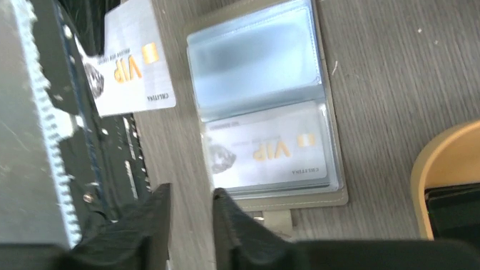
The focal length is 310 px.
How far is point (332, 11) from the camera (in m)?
0.21
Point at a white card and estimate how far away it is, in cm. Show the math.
Location: (128, 73)
Edge pixels: (111, 10), (137, 111)
Size in the image = √((137 - 111)² + (111 - 10)²) = 104 px
Real size ≈ 5.4 cm
Depth = focal length × real size / size in the image = 310 × 5.4 / 104 = 16.1 cm
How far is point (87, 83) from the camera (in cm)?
31.7
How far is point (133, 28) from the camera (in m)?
0.15
